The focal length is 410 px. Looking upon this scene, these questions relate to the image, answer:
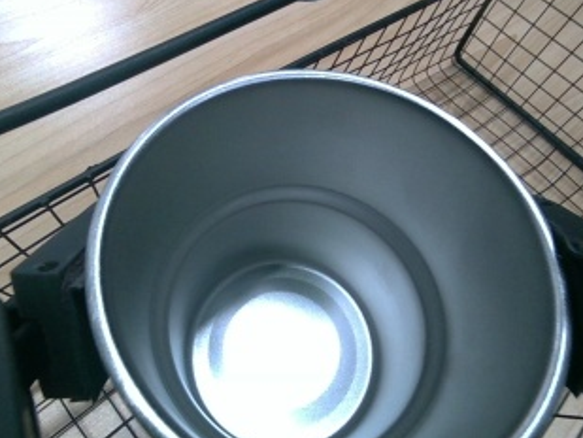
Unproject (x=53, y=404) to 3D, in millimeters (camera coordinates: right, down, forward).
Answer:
(-91, 71, 157)

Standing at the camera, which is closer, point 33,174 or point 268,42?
point 33,174

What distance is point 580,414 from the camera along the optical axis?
0.594 ft

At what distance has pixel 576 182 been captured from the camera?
0.240m

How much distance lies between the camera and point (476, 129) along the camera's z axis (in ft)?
0.818

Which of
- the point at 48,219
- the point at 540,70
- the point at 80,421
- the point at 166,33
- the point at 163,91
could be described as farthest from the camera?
the point at 540,70

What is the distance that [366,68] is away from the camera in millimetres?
257

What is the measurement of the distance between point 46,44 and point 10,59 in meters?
0.021

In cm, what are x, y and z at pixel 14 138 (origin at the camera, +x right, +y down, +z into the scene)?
(-14.2, -4.1, 20.8)

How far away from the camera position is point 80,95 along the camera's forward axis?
7.7 centimetres

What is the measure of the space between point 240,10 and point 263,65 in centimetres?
16.8

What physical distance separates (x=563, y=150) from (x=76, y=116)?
285 millimetres

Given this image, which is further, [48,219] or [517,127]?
[517,127]

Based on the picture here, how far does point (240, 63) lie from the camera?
0.251 meters

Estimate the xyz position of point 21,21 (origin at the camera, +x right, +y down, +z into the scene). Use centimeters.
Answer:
(-16.1, -11.8, 24.4)

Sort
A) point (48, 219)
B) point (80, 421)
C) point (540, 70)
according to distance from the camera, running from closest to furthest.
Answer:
point (80, 421) → point (48, 219) → point (540, 70)

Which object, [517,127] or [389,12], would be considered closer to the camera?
[517,127]

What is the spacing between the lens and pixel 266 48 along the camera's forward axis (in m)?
0.260

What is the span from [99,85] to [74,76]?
0.182 metres

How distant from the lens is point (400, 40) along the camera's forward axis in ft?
0.907

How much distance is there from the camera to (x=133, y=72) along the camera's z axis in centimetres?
8.2

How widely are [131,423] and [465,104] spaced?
0.249m

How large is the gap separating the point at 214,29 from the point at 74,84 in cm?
3.1
